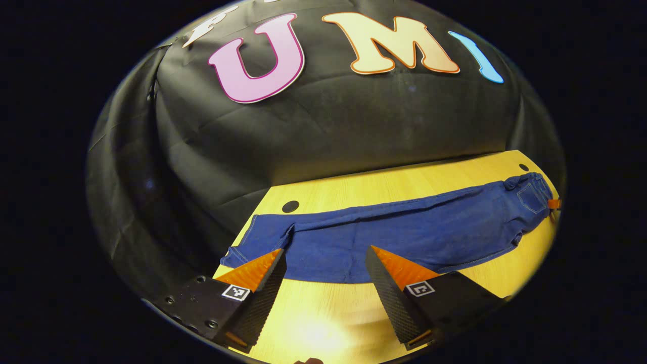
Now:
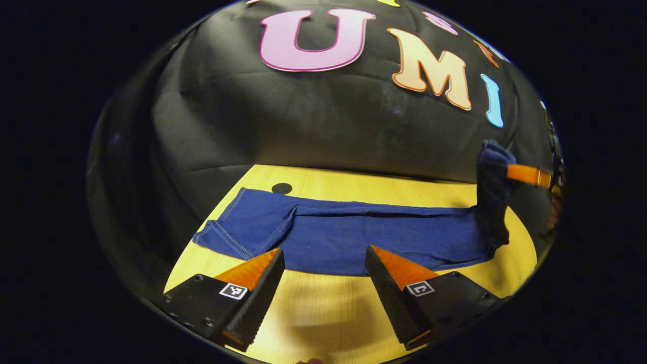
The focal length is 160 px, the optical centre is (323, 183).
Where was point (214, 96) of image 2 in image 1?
[213, 141]
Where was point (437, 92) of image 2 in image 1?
[411, 64]
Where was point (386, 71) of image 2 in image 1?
[342, 64]
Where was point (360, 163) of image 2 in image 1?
[361, 164]
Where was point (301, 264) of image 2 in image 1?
[294, 274]
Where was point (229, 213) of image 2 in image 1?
[246, 238]
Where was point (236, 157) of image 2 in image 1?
[254, 184]
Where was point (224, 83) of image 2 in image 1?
[215, 128]
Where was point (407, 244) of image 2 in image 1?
[401, 251]
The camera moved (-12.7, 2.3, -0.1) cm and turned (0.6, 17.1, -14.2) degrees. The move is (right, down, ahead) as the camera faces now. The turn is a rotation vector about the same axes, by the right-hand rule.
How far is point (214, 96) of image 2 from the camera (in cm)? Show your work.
Same point in image 1: (213, 141)
Lens distortion: too large to triangulate
Depth ≈ 32.5 cm
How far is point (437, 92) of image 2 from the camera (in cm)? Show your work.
Same point in image 1: (411, 64)
Lens distortion: too large to triangulate
Depth ≈ 29.9 cm
